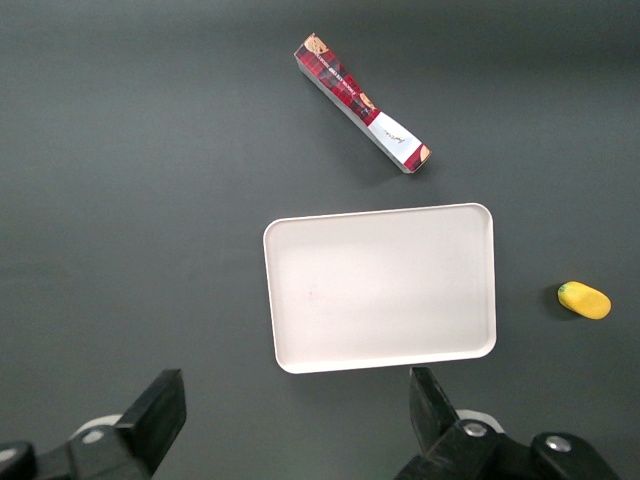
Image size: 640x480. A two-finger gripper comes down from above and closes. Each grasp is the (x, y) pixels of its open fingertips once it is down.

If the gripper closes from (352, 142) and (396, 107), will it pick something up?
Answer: Yes

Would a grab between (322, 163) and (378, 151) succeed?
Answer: No

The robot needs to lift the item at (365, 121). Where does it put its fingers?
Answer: [[347, 123], [371, 97]]

